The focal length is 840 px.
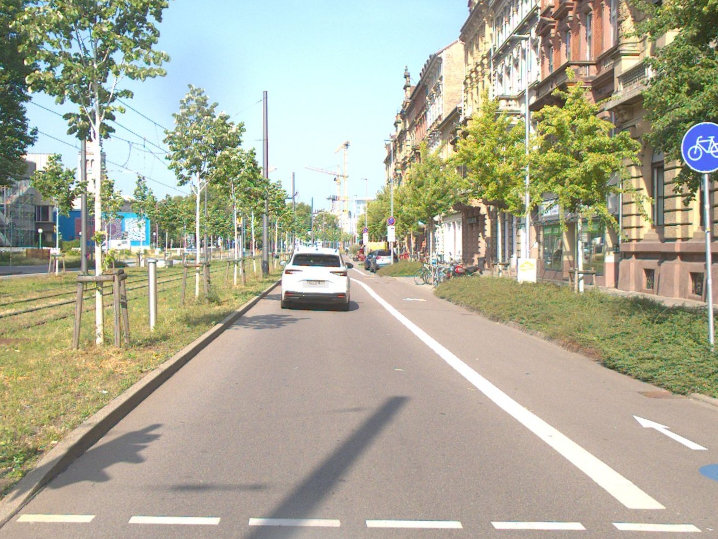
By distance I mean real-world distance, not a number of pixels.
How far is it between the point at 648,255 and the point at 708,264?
4856 millimetres

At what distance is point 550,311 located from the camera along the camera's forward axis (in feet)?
59.0

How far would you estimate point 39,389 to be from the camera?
27.7 ft

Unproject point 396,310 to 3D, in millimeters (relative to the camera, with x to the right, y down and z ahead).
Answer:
(1014, 1030, 22434)

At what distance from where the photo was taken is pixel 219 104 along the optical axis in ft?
72.3

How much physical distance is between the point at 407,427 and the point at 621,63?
25098mm

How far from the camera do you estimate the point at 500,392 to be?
9508 mm

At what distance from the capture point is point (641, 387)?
1048 centimetres

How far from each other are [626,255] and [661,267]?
8.64ft

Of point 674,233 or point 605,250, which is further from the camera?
point 605,250

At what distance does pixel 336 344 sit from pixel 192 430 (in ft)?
22.6

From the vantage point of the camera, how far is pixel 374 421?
25.0 ft

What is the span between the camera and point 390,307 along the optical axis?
23468 mm

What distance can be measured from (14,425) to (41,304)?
1743 cm

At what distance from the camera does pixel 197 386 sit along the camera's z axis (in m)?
9.26

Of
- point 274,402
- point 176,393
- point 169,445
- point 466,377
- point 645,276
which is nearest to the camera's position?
point 169,445

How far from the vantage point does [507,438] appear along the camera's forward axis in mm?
7067

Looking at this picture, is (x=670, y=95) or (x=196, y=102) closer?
(x=670, y=95)

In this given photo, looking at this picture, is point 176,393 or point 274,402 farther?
point 176,393

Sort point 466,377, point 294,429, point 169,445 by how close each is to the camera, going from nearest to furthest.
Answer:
point 169,445, point 294,429, point 466,377

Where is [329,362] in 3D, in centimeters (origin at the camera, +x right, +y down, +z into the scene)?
(-41, 123, 1169)

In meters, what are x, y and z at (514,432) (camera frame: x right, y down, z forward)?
(1.35, 1.35, 7.38)

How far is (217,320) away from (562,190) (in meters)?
9.79
